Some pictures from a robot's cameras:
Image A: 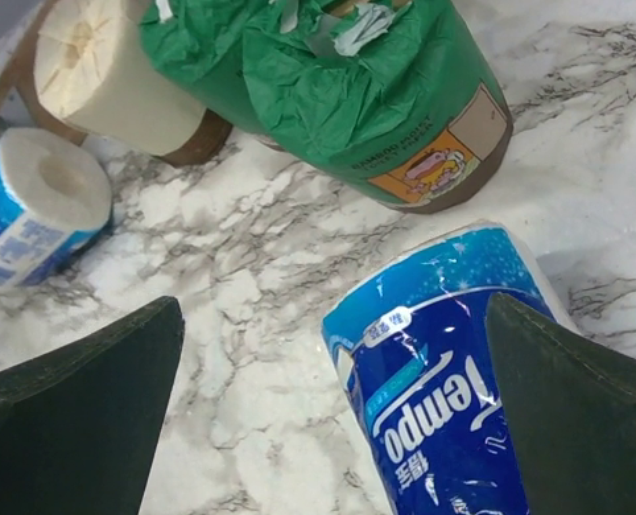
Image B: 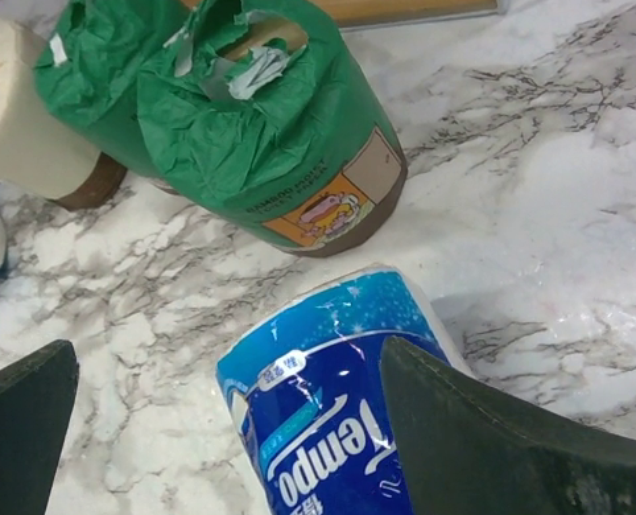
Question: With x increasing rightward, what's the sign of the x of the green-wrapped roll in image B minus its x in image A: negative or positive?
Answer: negative

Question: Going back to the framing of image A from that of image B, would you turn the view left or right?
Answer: left

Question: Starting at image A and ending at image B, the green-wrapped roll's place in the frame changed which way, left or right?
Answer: left

